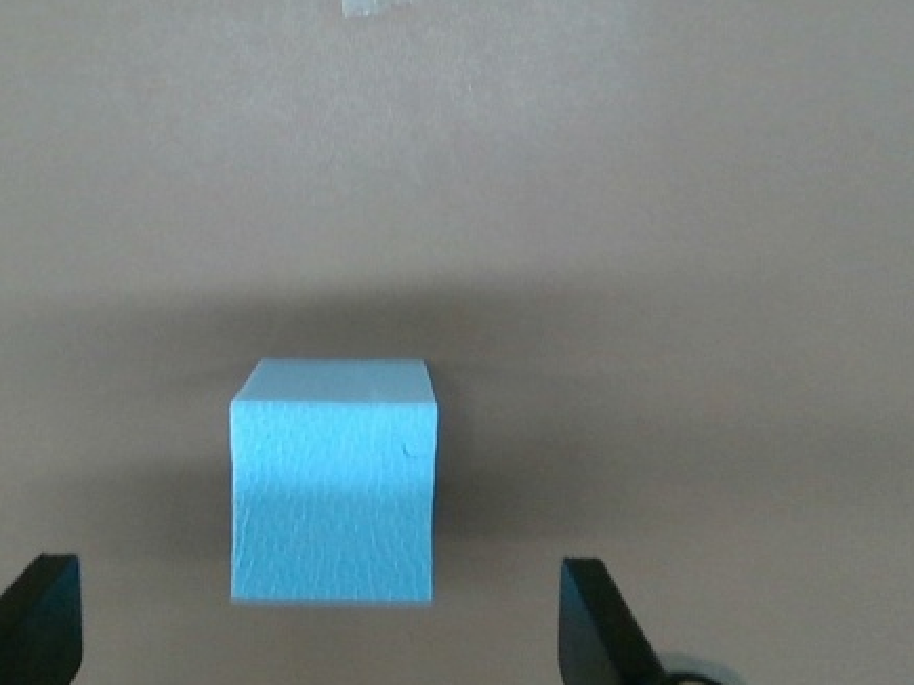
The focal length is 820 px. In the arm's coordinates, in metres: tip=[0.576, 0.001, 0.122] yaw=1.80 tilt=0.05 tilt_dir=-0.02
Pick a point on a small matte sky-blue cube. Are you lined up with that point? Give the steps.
Small matte sky-blue cube: at (333, 436)
Spot straight below the gripper: (334, 495)
Gap right in the picture ≈ 0.000 m
Gap up in the picture ≈ 0.015 m
Picture right, in the arm's axes = (cos(yaw), sin(yaw)) = (cos(1.80), sin(1.80)) = (-0.227, 0.974)
Picture up, in the arm's axes = (-sin(yaw), cos(yaw)) = (-0.974, -0.227)
Move = gap right × picture right + gap up × picture up = 0.000 × (-0.227, 0.974) + 0.015 × (-0.974, -0.227) = (-0.015, -0.003) m
Goal = tip + move = (0.576, 0.001) + (-0.015, -0.003) = (0.561, -0.002) m
Length of the move = √((-0.015)² + (-0.003)²) = 0.015 m
Lined up (within 0.02 m)? 0.015 < 0.02, so yes
